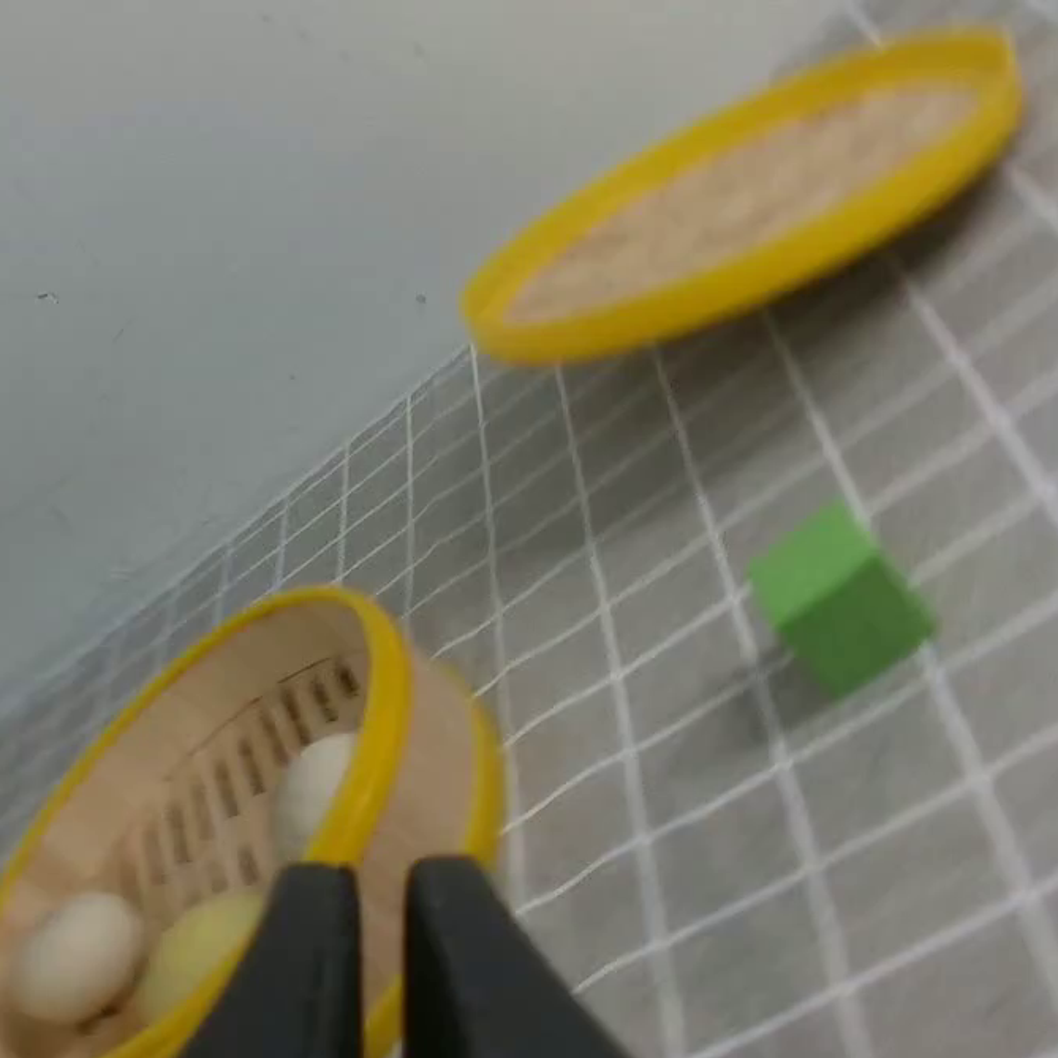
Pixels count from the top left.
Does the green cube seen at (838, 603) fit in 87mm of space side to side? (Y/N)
Y

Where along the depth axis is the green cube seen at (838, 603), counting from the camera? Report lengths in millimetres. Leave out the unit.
406

